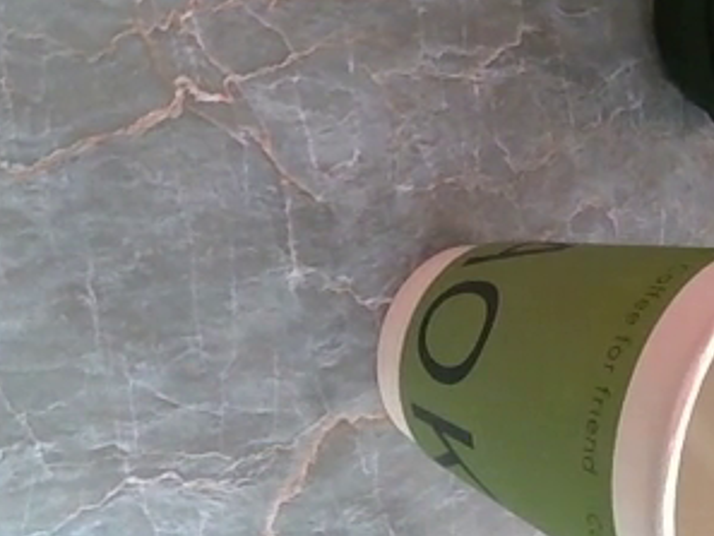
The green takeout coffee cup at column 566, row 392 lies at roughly 19 cm from the camera.
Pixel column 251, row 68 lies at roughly 23 cm from the camera.
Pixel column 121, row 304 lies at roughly 22 cm from the camera.
